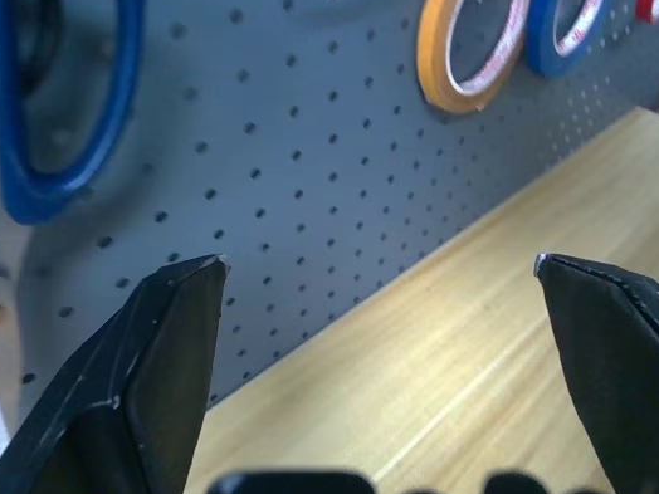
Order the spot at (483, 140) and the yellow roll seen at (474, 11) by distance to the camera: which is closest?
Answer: the yellow roll seen at (474, 11)
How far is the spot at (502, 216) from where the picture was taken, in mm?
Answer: around 436 millimeters
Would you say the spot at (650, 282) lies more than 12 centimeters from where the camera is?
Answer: no
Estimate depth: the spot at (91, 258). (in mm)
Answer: around 204 millimeters
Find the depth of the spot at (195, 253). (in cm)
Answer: around 24.1 centimeters
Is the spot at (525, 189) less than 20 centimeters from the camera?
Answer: no
